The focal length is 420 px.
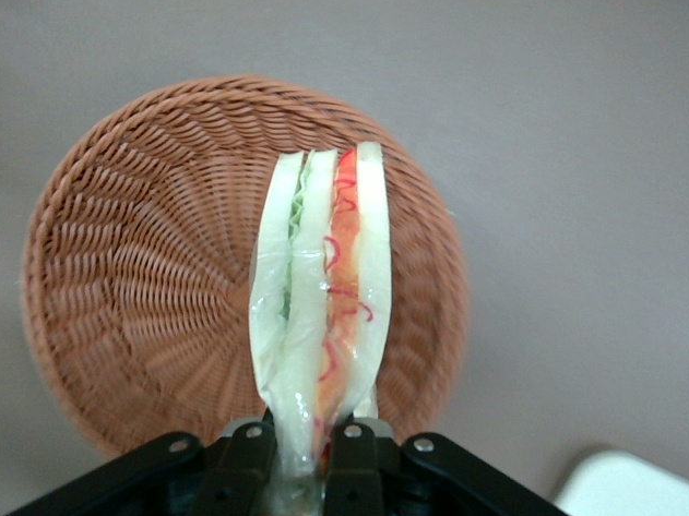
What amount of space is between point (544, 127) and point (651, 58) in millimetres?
85

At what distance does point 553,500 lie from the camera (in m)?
0.345

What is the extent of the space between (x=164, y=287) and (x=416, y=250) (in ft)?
0.617

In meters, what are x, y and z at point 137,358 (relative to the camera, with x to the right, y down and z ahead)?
(-0.161, 0.078, 0.328)

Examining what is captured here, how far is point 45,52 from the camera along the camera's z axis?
31.1 centimetres

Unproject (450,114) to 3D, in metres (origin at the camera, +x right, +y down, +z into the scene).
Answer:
(0.077, -0.105, 0.307)

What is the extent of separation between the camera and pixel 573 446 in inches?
13.36

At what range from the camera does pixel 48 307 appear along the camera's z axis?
28.6 centimetres

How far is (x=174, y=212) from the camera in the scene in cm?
30.9

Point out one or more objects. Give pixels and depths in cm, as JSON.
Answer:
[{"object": "basket", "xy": [138, 291], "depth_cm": 31.8}, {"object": "sandwich", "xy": [321, 301], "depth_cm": 14.1}]

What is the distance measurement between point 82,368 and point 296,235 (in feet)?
0.786

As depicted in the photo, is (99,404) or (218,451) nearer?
(218,451)

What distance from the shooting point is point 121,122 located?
0.261 m

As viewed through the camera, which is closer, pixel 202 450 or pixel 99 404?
pixel 202 450

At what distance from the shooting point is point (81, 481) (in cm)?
9.6

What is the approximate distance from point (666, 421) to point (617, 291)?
117mm

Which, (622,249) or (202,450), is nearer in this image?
(202,450)

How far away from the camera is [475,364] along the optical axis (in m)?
0.333
